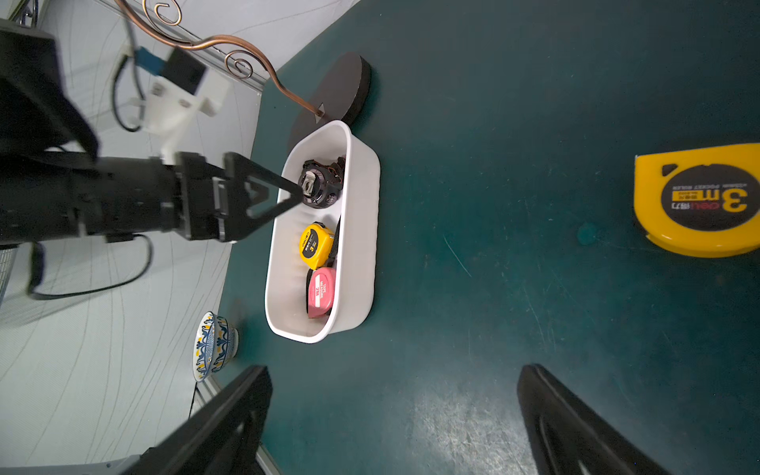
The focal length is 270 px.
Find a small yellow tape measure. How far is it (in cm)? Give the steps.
Pixel: (318, 238)
Edge pixels: (304, 261), (327, 228)
Span in pixels = √((327 - 304)² + (261 - 228)²) = 40 px
True span ≈ 5.7 cm
Distance from the camera = focal length · true span / span in pixels = 270 · 5.7 / 40 = 38.5 cm
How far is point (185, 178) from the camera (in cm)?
21.4
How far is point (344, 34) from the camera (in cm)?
50.5
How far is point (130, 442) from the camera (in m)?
0.600
